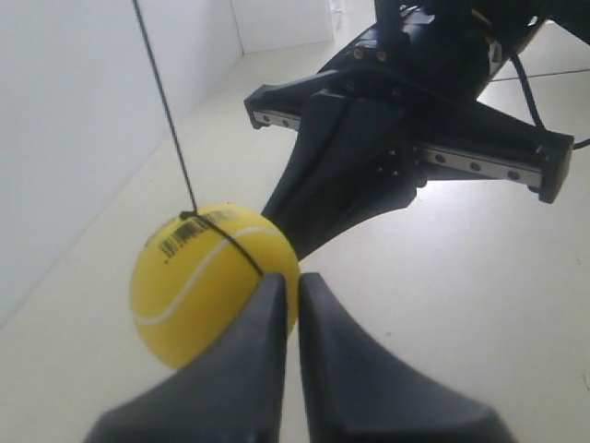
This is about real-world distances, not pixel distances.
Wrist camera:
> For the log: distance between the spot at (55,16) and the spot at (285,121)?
approx. 404 mm
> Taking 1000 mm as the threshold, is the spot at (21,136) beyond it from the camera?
nope
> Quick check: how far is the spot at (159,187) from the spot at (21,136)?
approx. 174 mm
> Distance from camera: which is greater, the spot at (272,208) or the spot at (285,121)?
the spot at (285,121)
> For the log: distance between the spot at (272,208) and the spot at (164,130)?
approx. 578 mm
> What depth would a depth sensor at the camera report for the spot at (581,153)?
approx. 471 mm
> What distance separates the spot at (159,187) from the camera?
approx. 596 mm
